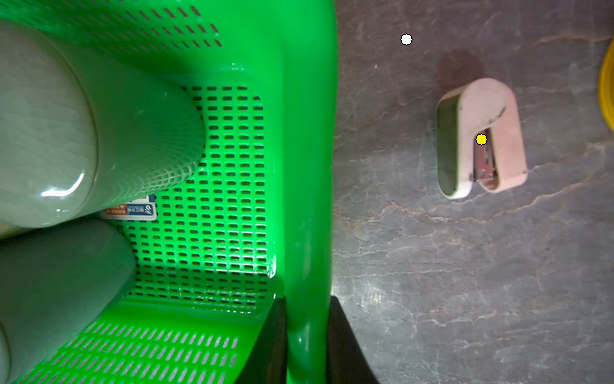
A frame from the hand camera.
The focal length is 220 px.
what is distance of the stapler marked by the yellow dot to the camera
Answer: ~12.8 centimetres
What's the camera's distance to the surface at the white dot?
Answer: ~14.5 centimetres
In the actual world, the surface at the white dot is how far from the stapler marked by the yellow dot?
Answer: ~7.7 centimetres
